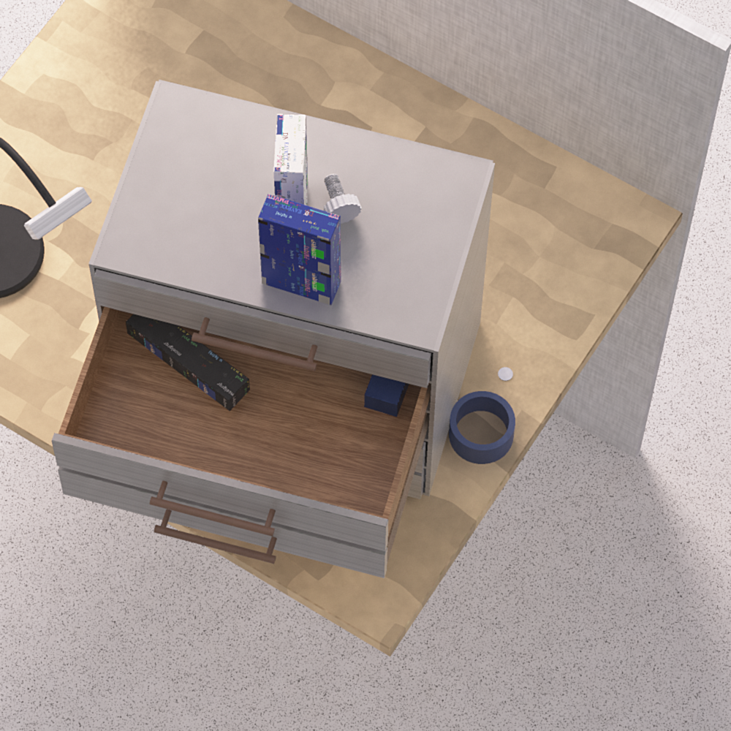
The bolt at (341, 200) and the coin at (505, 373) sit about 0.56 m from each other.
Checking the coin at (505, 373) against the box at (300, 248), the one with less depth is the box.
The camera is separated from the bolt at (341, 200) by 3.60 m.
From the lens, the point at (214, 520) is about 3.60 m away.
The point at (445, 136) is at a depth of 4.23 m.
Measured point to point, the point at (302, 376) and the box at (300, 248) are 0.31 m apart.
